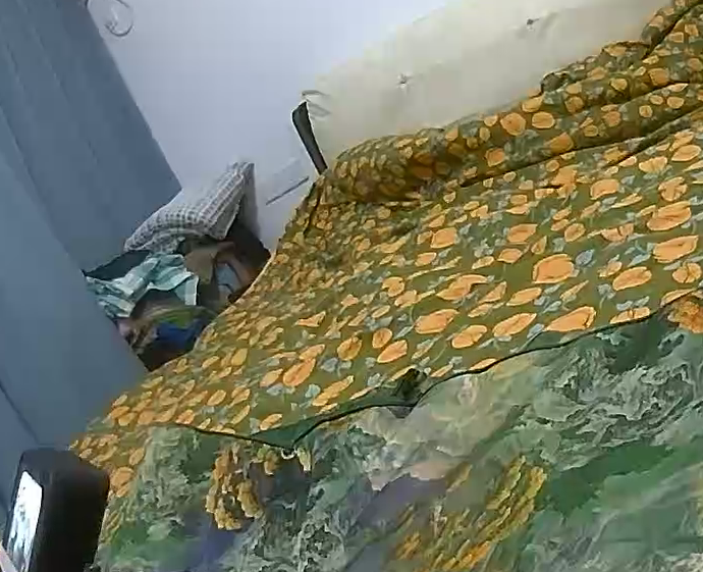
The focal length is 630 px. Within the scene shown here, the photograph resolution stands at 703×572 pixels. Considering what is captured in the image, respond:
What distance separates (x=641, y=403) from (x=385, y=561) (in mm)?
136

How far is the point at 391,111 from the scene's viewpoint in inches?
77.75

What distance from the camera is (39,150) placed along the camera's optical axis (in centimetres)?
236.4

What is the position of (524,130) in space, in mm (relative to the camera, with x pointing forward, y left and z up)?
(1353, -365, 360)

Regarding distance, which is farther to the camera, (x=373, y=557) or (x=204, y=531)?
(x=204, y=531)

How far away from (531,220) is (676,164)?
0.239 meters

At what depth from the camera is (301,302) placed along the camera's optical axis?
1297 mm

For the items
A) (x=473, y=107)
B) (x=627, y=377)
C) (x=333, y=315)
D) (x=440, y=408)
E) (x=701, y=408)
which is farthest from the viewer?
(x=473, y=107)

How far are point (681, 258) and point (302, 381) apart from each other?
45.7cm

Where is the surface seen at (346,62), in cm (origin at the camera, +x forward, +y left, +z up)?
(209.0, 5.1, 77.1)

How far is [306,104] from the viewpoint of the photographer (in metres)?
2.230

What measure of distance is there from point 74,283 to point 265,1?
1.228 meters

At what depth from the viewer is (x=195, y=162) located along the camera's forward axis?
2.782 m

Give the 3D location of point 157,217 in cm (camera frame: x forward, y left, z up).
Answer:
(248.6, 79.6, 30.2)

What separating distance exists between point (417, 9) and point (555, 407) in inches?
77.09

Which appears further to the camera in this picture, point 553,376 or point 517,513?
point 553,376

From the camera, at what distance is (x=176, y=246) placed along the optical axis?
8.145 feet

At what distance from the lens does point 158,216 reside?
2.486 meters

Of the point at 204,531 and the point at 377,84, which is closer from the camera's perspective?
the point at 204,531

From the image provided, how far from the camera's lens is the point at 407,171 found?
1593 millimetres

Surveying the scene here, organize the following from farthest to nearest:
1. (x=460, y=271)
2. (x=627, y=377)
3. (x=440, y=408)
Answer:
1. (x=460, y=271)
2. (x=440, y=408)
3. (x=627, y=377)

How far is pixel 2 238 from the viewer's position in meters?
2.056

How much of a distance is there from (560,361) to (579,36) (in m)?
1.537
